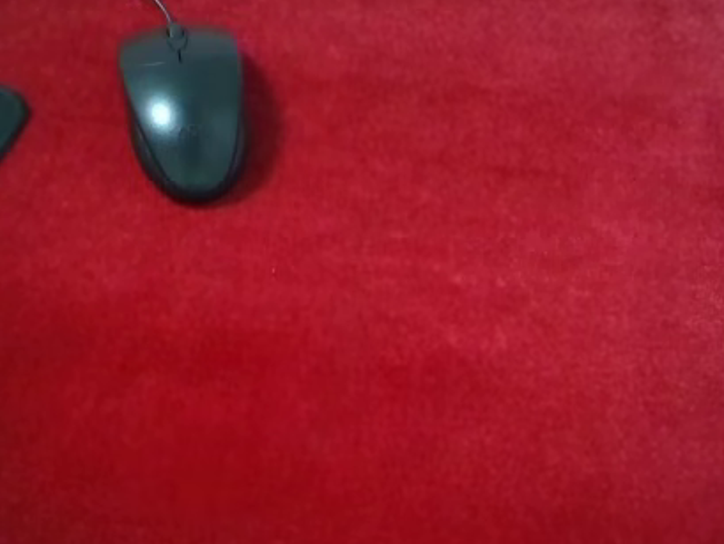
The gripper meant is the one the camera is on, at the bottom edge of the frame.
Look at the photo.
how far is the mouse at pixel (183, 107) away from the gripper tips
37.7 centimeters in a straight line.
